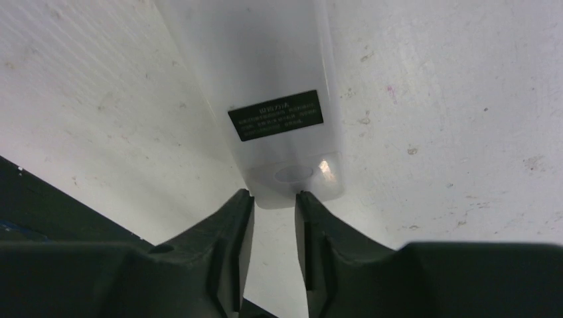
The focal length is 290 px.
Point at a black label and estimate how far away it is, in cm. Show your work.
Position in the image: (290, 112)
Endpoints: (234, 126), (319, 106)
Span in pixels = √((319 - 234)² + (126 - 106)²) = 87 px
Real span ≈ 3.6 cm
Depth = focal length × real span / span in pixels = 290 × 3.6 / 87 = 12.0 cm
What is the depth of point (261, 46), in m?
0.099
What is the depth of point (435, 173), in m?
0.170
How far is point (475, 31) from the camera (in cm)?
11.5
